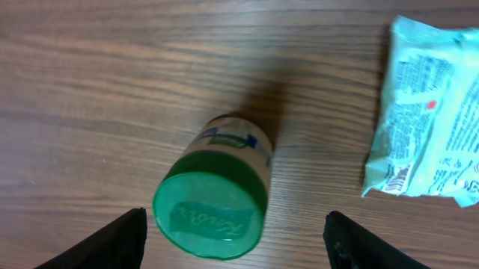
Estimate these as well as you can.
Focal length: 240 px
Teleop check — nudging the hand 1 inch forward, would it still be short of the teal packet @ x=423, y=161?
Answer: yes
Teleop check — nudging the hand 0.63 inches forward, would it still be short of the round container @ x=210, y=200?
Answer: yes
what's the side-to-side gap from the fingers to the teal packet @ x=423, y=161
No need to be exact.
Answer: right by 12 centimetres
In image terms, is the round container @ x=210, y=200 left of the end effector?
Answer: yes
